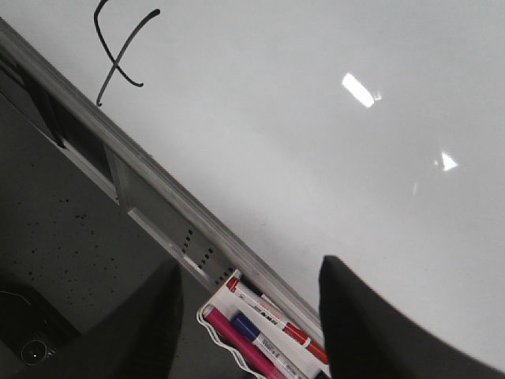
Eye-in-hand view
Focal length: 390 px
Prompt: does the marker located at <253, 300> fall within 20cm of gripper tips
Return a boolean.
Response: False

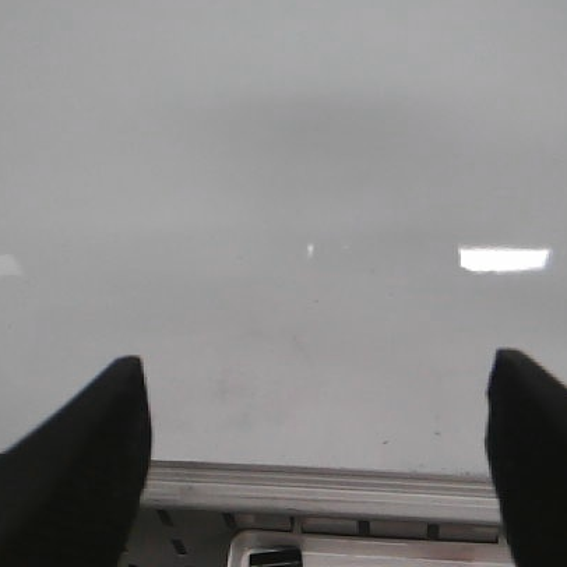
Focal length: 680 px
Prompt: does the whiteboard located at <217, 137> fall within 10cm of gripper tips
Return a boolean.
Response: False

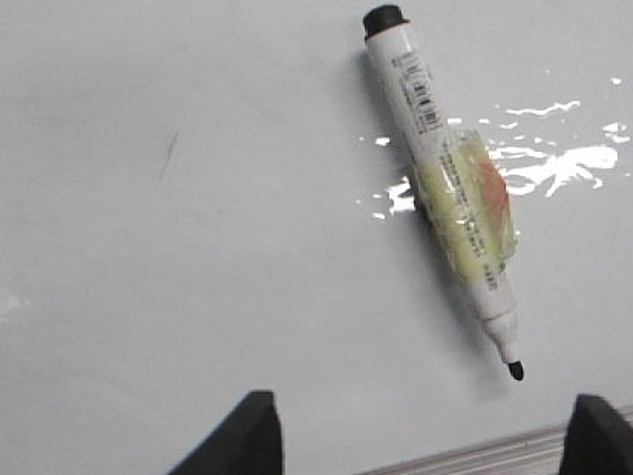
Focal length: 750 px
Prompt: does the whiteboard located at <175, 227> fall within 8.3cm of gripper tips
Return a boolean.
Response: False

